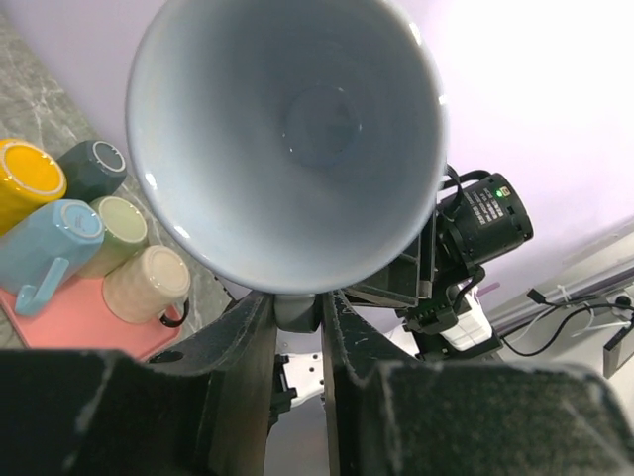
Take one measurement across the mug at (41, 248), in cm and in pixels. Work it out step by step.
True size: about 7.6 cm
Endpoints: (18, 225), (70, 277)
Size in pixels = sqrt((70 - 18)^2 + (277 - 225)^2) = 74 px
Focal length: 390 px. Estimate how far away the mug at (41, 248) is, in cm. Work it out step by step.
Distance from the camera = focal length * true size / size in pixels = 390 * 7.6 / 74 = 40.1 cm
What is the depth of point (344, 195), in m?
0.130
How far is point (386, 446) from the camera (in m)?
0.030
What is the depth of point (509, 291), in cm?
80.6
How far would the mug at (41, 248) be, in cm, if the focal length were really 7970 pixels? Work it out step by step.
Distance from the camera = focal length * true size / size in pixels = 7970 * 7.6 / 74 = 818.5 cm
